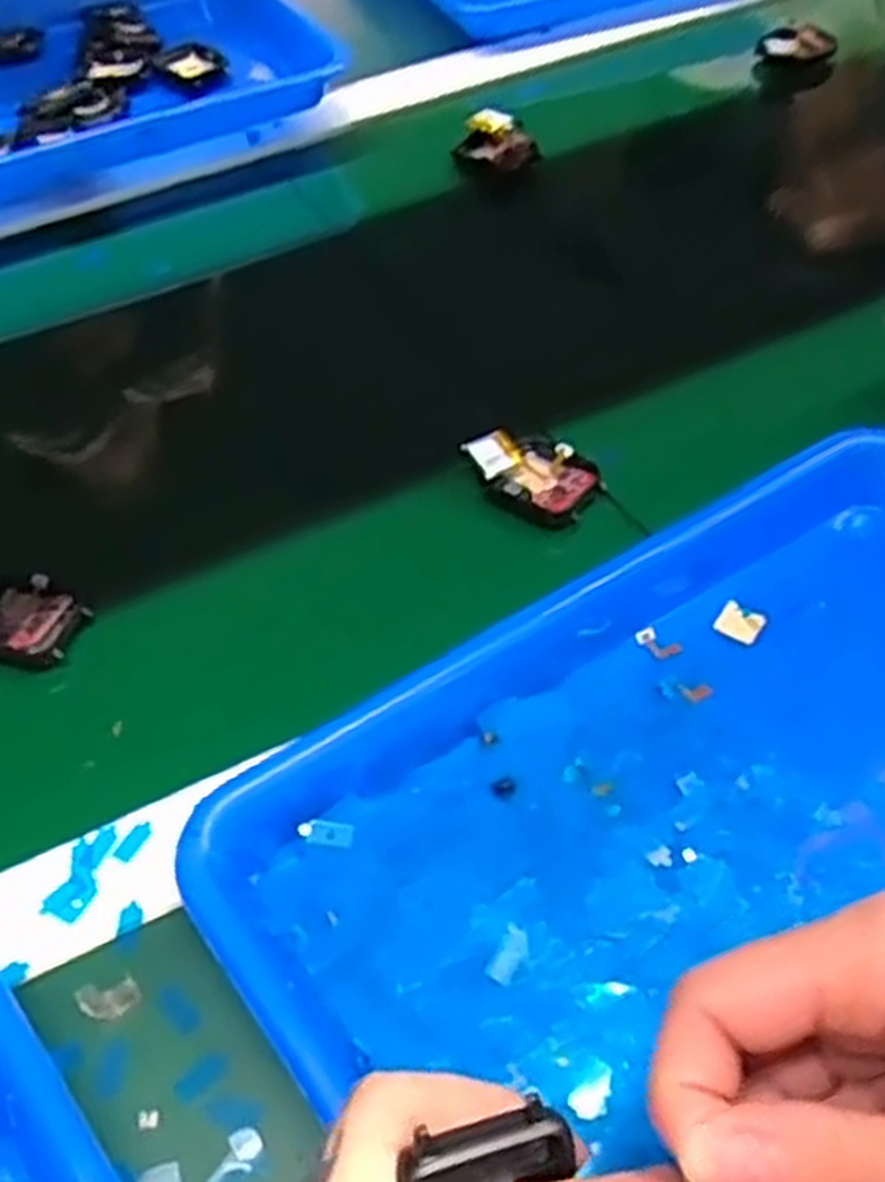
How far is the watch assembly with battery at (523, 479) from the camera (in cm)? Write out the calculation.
Edges: (464, 442), (589, 505)
Real size ≈ 6.0 cm
Size in the image = √((589 - 464)² + (505 - 442)²) = 140 px
Focal length ≈ 1120 px
Distance from the camera = focal length · real size / size in the image = 1120 · 6.0 / 140 = 48.0 cm
